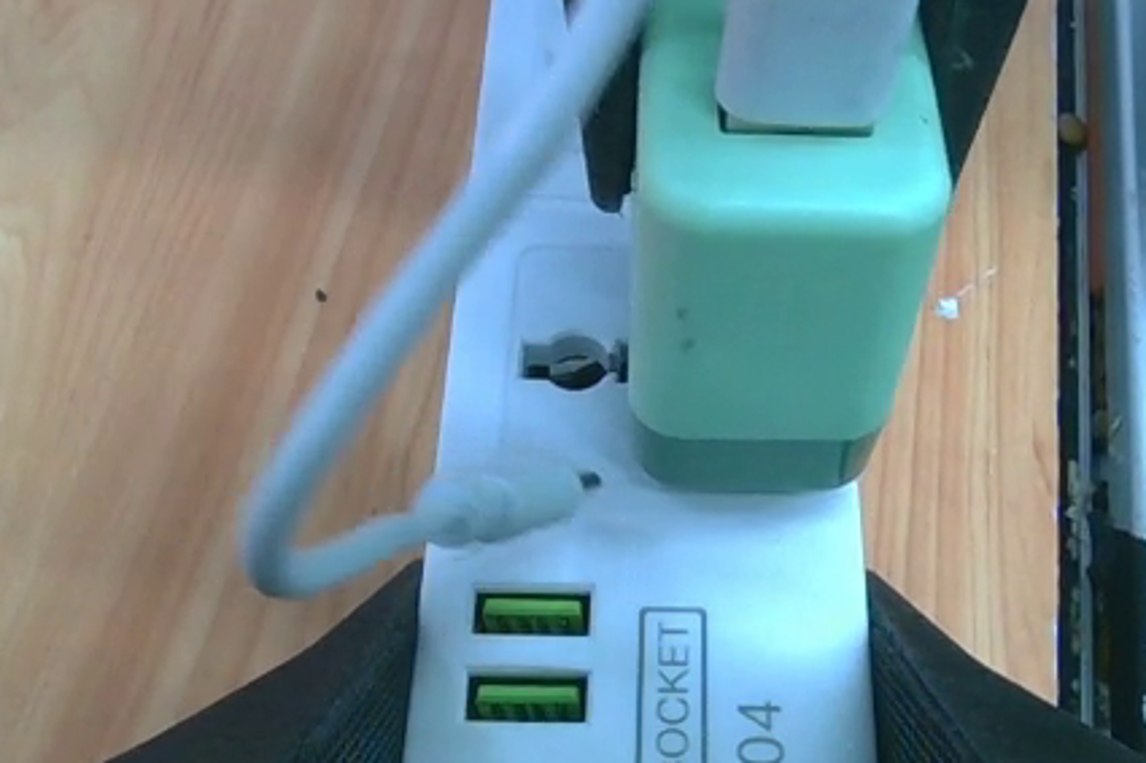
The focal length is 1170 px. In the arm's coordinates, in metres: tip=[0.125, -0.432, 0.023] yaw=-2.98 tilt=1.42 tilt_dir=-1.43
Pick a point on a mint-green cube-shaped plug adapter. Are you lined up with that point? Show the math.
Mint-green cube-shaped plug adapter: pixel (783, 222)
Spot straight below the gripper: (651, 588)
Gap right in the image: about 0.003 m
Gap up in the image: about 0.001 m
Image right, in the arm's axes = (cos(yaw), sin(yaw)) = (cos(-2.98), sin(-2.98)) = (-0.987, -0.161)
Image up, in the arm's axes = (-sin(yaw), cos(yaw)) = (0.161, -0.987)
Move = gap right * image right + gap up * image up = 0.003 * (-0.987, -0.161) + 0.001 * (0.161, -0.987) = (-0.003, -0.001) m
Target = tip + move = (0.125, -0.432) + (-0.003, -0.001) = (0.122, -0.433) m
Length of the move = sqrt((-0.003)^2 + (-0.001)^2) = 0.003 m
Lined up (within 0.02 m)? 0.003 < 0.02, so yes
